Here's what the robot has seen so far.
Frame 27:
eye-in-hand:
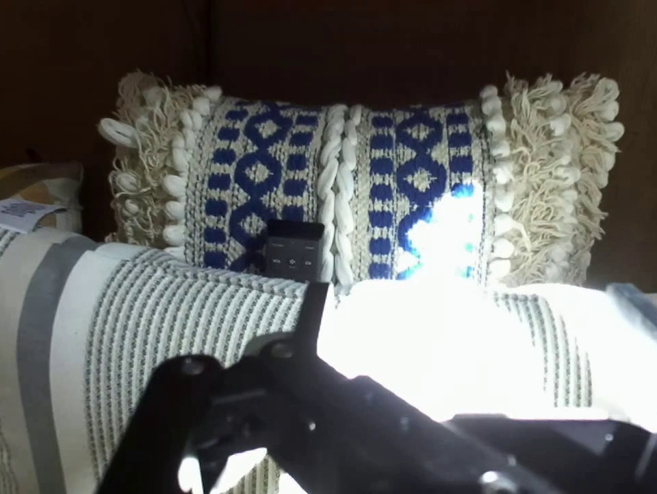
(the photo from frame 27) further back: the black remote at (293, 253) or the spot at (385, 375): the black remote at (293, 253)
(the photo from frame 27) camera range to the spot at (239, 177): 0.433 m
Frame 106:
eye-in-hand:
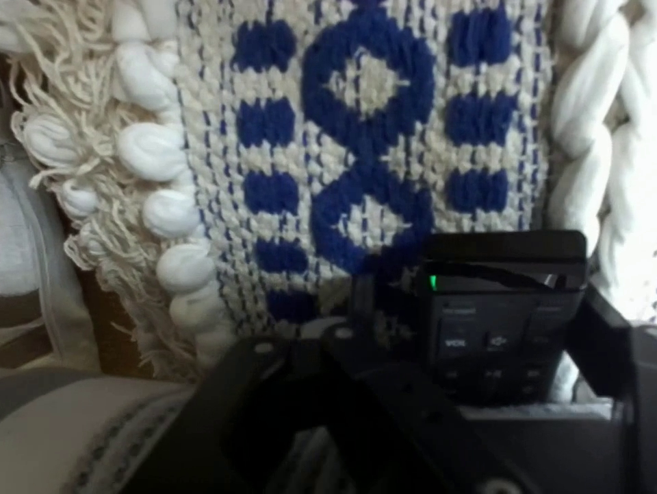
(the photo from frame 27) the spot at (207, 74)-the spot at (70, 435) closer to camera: the spot at (70, 435)
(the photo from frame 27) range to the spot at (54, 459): 0.344 m
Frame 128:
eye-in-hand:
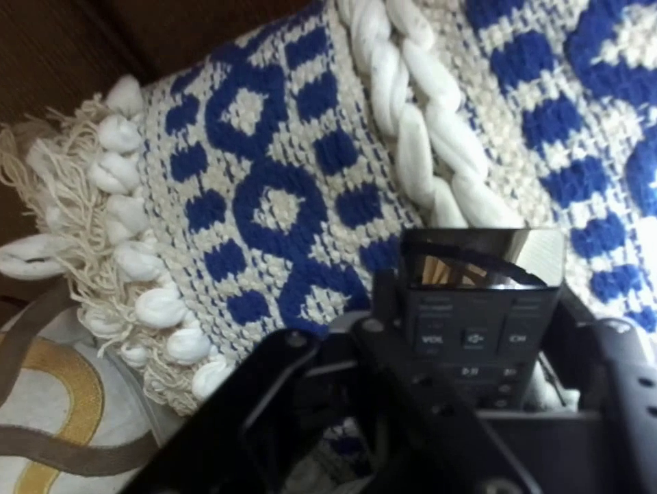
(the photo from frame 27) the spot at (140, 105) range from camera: 0.470 m
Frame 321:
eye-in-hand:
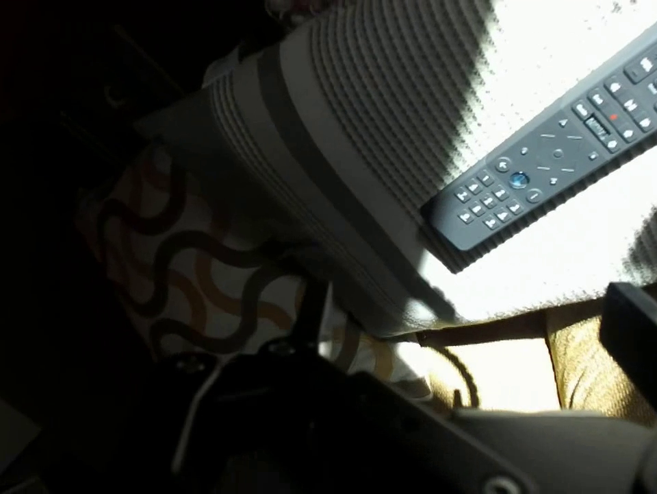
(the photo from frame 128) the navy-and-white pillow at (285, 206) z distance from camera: 0.204 m
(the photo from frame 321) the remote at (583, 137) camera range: 0.263 m
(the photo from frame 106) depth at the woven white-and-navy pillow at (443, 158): 0.149 m
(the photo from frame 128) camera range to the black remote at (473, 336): 0.138 m
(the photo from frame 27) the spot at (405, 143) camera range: 0.411 m
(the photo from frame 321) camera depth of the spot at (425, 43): 0.270 m
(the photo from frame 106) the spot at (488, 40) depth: 0.134 m
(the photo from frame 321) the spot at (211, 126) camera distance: 0.349 m
